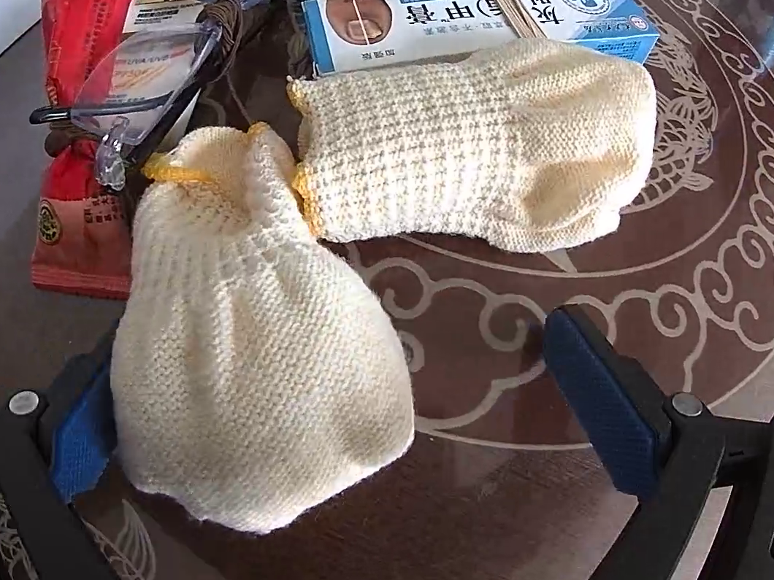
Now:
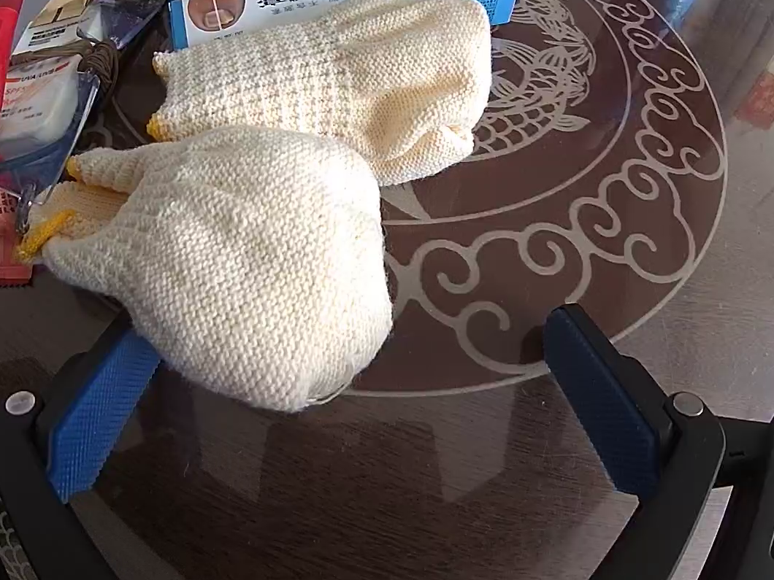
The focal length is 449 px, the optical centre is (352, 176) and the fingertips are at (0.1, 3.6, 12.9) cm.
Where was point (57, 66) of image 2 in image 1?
[172, 52]
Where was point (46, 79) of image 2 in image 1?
[160, 66]
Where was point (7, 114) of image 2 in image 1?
[116, 101]
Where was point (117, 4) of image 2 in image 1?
out of view
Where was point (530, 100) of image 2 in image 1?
[664, 153]
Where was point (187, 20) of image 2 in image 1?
[327, 27]
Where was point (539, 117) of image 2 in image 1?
[672, 172]
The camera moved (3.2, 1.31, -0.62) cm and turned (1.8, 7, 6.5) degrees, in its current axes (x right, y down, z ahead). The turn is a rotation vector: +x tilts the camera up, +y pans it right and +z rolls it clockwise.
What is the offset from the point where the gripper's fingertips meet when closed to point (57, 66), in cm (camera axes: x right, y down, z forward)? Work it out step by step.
In image 1: (172, 52)
Lens distortion: too large to triangulate
Estimated depth ≈ 15.2 cm
Right of the camera ≈ -12.1 cm
Down from the camera ≈ -4.5 cm
From the fingertips = (right, down, depth) - fingertips = (-12.1, -4.5, 15.2) - (0.1, 3.6, 12.9) = (-12.2, -8.1, 2.3) cm
Between the fingers? no
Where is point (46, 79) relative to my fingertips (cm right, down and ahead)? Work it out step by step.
In image 1: (160, 66)
Lens distortion: too large to triangulate
Estimated depth ≈ 14.8 cm
Right of the camera ≈ -12.4 cm
Down from the camera ≈ -3.9 cm
From the fingertips = (right, down, depth) - fingertips = (-12.4, -3.9, 14.8) - (0.1, 3.6, 12.9) = (-12.5, -7.5, 1.9) cm
Between the fingers? no
